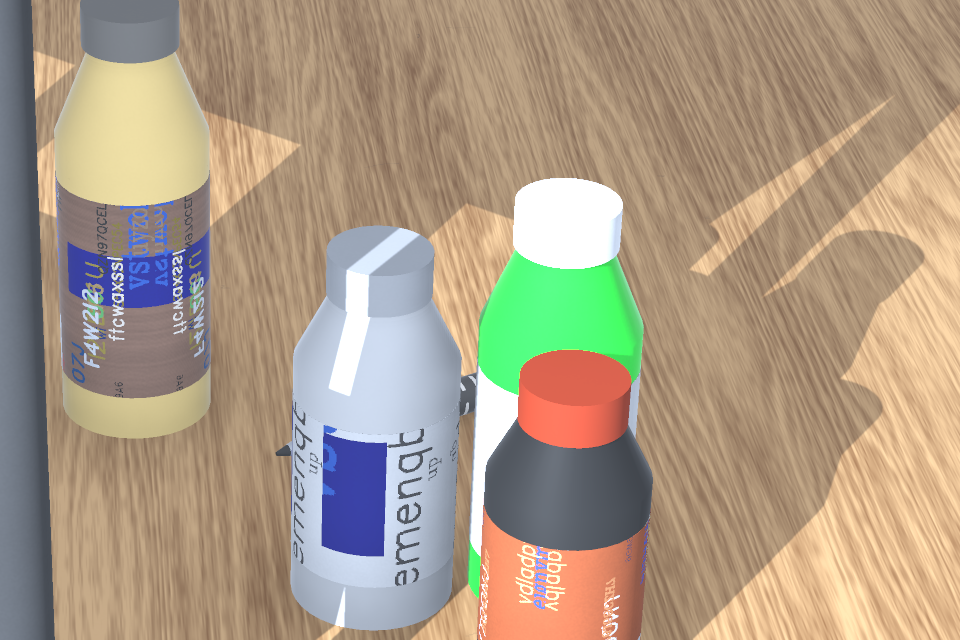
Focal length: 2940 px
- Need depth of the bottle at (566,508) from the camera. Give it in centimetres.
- 78.1 centimetres
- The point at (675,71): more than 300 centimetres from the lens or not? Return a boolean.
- false
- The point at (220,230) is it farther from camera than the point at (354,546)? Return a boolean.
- true
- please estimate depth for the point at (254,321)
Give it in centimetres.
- 100.7 centimetres
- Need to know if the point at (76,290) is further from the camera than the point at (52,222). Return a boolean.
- false
